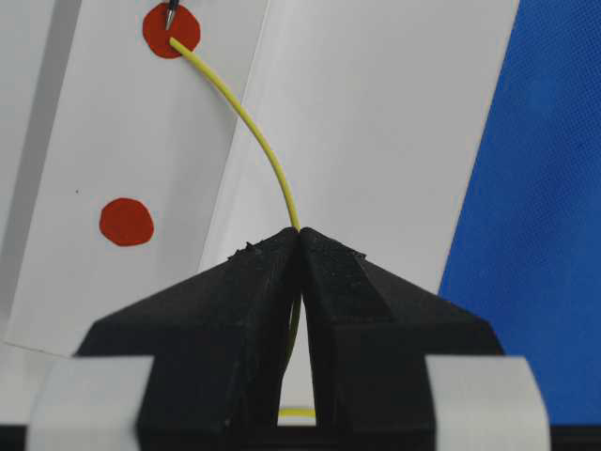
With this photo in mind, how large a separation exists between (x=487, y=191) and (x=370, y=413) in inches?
7.12

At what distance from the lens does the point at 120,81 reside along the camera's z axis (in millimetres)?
183

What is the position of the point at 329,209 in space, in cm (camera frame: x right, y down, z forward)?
(1.4, -0.4, 22.0)

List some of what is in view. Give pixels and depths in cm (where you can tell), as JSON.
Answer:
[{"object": "solder", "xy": [253, 132]}, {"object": "white board", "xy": [377, 113], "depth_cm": 21.8}]

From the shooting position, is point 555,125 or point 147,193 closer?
point 147,193

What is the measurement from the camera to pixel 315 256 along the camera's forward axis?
127 mm

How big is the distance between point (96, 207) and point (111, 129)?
25 mm

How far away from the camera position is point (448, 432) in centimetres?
6.1

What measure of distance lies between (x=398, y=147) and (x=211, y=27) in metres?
0.081

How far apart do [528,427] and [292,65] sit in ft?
0.561

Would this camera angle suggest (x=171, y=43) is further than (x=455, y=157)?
No

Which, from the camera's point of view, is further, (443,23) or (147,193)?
(443,23)

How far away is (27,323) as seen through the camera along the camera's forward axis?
0.193 meters

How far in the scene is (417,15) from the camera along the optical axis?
21.5cm

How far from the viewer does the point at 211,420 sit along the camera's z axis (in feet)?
0.198

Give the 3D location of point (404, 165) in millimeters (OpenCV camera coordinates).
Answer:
(42, -21, 221)

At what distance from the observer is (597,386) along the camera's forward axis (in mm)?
240

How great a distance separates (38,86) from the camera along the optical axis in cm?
19.9
